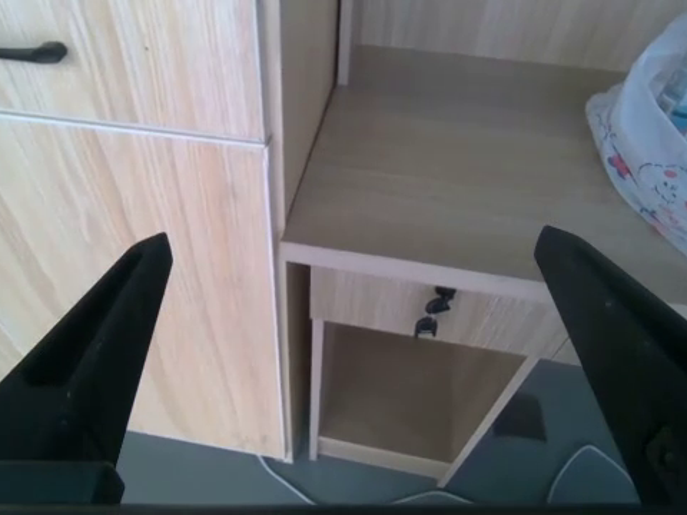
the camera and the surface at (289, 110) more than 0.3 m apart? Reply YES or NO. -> YES
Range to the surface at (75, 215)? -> 0.485 m
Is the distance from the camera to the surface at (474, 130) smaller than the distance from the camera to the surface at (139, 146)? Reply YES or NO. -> NO
